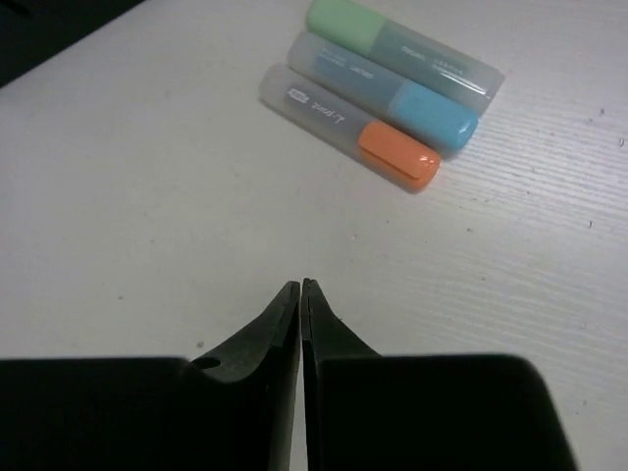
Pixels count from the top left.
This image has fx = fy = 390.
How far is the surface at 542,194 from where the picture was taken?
about 20.7 centimeters
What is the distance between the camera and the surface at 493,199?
about 21.3 centimeters
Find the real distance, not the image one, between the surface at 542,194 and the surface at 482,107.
about 5.7 centimeters
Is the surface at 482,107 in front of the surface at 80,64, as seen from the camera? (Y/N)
Y
